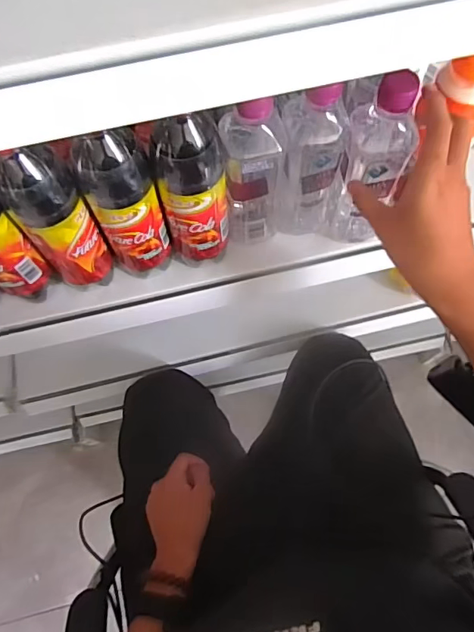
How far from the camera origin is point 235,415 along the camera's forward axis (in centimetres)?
120.9

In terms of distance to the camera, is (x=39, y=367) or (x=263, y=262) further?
(x=39, y=367)

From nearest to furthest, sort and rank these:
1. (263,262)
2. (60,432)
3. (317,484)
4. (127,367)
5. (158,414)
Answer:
1. (263,262)
2. (317,484)
3. (158,414)
4. (127,367)
5. (60,432)

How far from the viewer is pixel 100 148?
358mm

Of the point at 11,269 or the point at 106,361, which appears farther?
the point at 106,361

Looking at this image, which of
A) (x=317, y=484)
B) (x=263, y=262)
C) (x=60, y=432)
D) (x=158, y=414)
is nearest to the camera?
(x=263, y=262)

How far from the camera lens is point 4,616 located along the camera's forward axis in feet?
3.55

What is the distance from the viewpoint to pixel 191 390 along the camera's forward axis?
0.76 m

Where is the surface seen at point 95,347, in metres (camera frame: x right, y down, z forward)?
(-0.240, 0.053, 0.788)

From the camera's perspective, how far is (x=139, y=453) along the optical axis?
719mm

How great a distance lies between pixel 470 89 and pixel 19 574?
4.289 ft

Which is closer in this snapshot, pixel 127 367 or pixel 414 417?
pixel 127 367

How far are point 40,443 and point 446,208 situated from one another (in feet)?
3.55

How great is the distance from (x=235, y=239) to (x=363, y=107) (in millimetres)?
185

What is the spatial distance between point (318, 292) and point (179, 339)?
25.3cm

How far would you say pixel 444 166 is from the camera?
357mm

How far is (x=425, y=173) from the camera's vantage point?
0.36 m

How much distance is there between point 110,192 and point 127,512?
503 millimetres

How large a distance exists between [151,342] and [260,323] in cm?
19.3

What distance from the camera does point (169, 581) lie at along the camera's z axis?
0.51 metres

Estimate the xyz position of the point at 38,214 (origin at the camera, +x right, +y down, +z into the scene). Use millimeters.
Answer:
(-166, -85, 391)

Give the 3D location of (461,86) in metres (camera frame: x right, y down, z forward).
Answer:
(0.194, -0.199, 0.403)

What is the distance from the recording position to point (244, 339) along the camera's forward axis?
83.1 centimetres
